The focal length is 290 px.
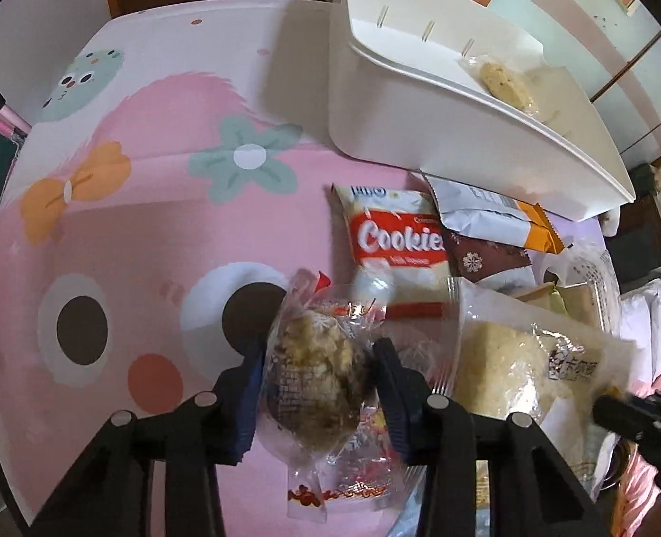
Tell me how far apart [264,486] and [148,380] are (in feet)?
0.284

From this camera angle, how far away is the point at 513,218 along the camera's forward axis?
0.175m

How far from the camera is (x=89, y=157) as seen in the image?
14.9 centimetres

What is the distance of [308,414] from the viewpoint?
0.094 m

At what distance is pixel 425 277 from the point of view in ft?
0.537

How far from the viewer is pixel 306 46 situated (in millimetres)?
222

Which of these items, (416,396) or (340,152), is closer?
(416,396)

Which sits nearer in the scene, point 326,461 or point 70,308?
point 326,461

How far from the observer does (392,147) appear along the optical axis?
171 mm

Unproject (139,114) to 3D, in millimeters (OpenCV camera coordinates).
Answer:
(-146, -121, 166)

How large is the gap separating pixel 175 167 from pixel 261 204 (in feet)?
0.214

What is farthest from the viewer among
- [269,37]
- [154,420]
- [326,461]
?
[269,37]

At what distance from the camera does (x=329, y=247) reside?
169 millimetres

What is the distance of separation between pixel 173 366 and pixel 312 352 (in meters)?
0.085

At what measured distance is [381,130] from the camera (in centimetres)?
15.4

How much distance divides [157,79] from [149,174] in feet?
0.355

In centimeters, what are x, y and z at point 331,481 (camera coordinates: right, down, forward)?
(0.1, 8.1, 9.0)

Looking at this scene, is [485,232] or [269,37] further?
[269,37]

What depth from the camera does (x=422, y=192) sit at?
179mm

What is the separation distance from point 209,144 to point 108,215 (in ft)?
0.271

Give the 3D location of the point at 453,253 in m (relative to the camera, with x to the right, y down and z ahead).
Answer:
(0.078, -0.010, 0.173)

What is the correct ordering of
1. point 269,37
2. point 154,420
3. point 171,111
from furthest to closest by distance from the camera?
point 269,37
point 171,111
point 154,420

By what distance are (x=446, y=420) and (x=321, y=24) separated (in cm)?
36.1
